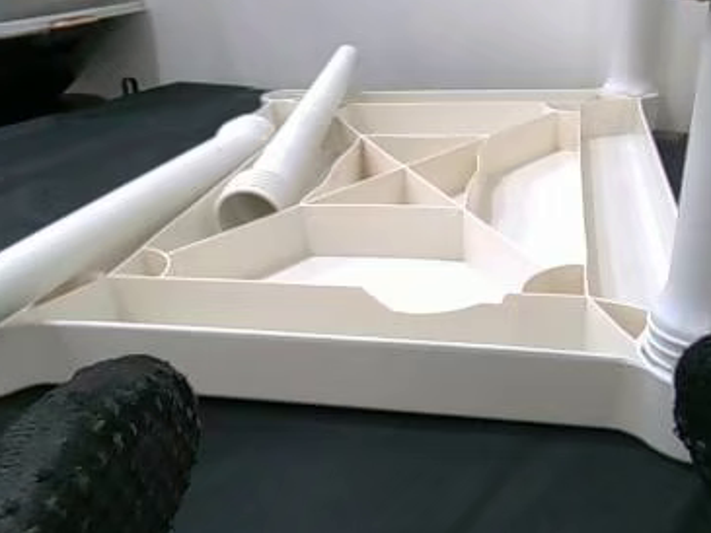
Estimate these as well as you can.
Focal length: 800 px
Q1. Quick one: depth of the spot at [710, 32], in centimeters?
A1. 26 cm

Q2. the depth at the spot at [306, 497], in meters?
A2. 0.30 m

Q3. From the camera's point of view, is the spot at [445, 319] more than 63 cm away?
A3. No

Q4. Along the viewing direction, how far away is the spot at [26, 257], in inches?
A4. 15 in

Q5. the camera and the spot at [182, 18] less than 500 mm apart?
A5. No

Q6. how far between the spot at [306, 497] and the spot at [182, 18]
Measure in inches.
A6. 31 in

